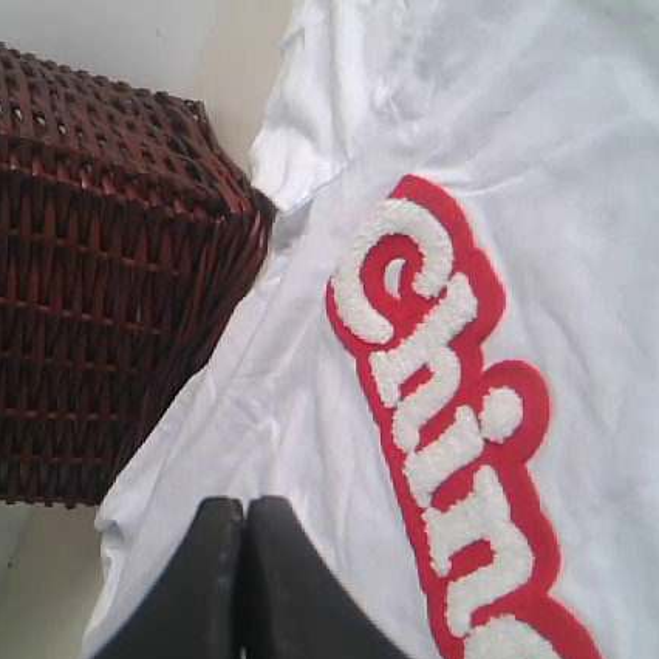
the basket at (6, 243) sideways distance from gripper: left by 13.2 cm
the white T-shirt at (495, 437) sideways distance from gripper: right by 9.2 cm
the basket approach depth from the jaw tips: 33.2 cm
